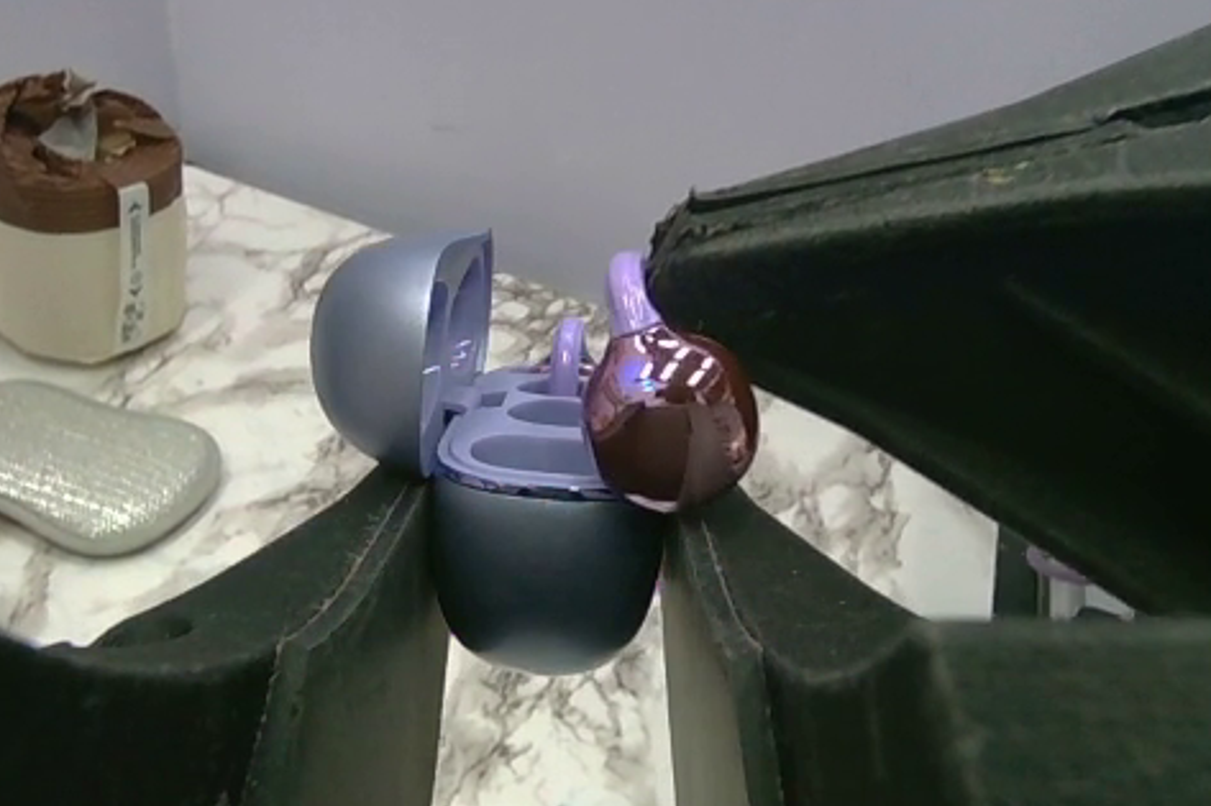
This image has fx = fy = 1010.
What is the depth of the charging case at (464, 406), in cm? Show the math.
Physical size: about 5.4 cm
Edge pixels: (372, 246), (609, 655)
Size in pixels = sqrt((609 - 372)^2 + (655 - 246)^2) = 473 px
Distance from the camera = focal length * physical size / size in pixels = 1010 * 5.4 / 473 = 11.5 cm
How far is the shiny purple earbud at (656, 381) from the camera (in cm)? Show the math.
Physical size: about 1.6 cm
Edge pixels: (590, 381), (746, 381)
Size in pixels = 746 - 590 = 156 px
Distance from the camera = focal length * physical size / size in pixels = 1010 * 1.6 / 156 = 10.4 cm
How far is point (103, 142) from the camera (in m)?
0.57
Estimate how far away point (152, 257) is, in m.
0.56
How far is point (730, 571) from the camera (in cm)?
8.9
